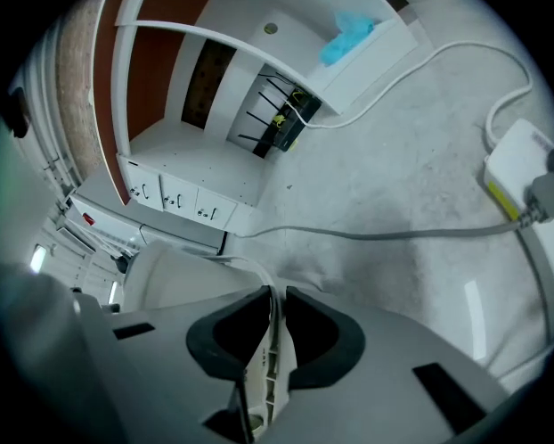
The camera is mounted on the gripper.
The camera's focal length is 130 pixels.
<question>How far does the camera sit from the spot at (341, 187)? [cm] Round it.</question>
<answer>About 23 centimeters.</answer>
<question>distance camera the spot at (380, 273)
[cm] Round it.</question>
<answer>About 13 centimeters.</answer>
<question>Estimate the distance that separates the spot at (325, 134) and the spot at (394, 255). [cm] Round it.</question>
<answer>About 35 centimeters.</answer>
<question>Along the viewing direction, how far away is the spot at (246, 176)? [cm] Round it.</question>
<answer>About 72 centimeters.</answer>
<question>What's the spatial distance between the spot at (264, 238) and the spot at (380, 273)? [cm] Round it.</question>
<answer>About 37 centimeters.</answer>
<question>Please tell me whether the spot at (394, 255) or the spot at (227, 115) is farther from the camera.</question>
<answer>The spot at (227, 115).</answer>
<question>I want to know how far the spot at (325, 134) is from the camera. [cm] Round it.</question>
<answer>About 33 centimeters.</answer>
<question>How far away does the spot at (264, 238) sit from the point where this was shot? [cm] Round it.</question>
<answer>About 46 centimeters.</answer>
